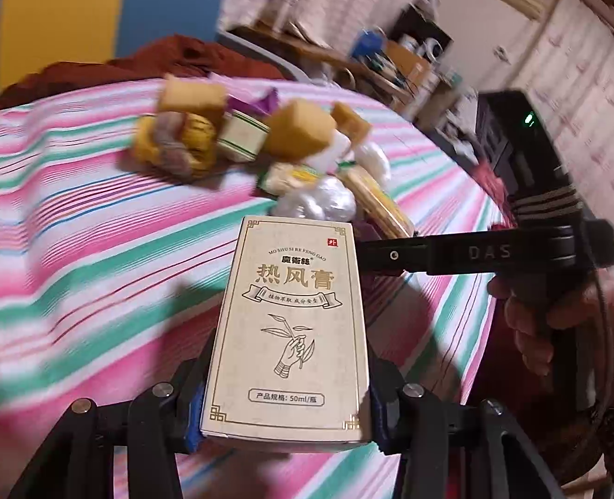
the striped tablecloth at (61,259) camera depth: 13.1 cm
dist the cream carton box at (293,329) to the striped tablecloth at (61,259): 15.5 cm
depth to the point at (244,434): 6.6 cm
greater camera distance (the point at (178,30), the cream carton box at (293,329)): The point at (178,30)
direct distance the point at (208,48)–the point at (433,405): 71.4 cm
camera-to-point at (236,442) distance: 7.1 cm
